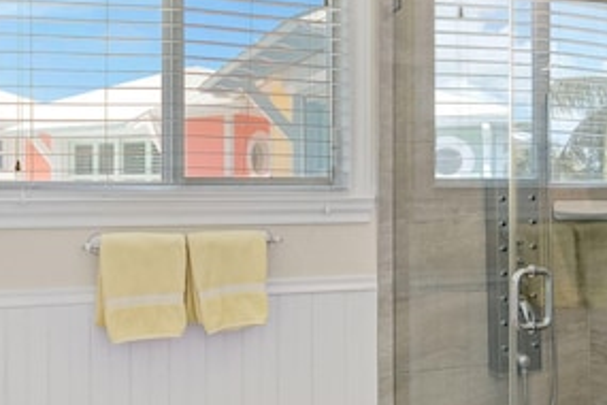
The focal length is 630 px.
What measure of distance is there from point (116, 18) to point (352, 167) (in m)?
0.98

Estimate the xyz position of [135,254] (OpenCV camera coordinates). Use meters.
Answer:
(-0.54, 0.17, 1.96)

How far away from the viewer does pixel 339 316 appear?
234 centimetres

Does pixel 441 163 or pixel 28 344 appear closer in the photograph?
pixel 28 344

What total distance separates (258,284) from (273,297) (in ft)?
0.43

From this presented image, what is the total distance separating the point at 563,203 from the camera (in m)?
2.09

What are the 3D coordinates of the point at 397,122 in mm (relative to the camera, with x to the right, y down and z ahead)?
(339, -297, 2414)

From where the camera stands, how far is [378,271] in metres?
2.40

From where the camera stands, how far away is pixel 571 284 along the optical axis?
2.14m

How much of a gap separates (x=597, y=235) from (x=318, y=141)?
0.96m

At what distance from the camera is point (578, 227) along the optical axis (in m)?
2.11

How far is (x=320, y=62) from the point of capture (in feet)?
7.66

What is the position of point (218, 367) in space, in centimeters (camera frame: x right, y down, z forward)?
(-30, 57, 218)

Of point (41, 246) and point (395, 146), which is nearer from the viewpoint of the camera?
point (41, 246)

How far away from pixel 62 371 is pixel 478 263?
1.43 meters

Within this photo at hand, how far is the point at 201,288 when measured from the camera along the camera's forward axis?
205cm

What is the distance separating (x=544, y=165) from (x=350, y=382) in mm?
1013

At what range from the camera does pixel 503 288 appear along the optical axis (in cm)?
215

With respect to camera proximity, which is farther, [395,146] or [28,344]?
[395,146]

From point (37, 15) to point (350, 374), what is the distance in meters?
1.65

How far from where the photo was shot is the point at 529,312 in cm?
213
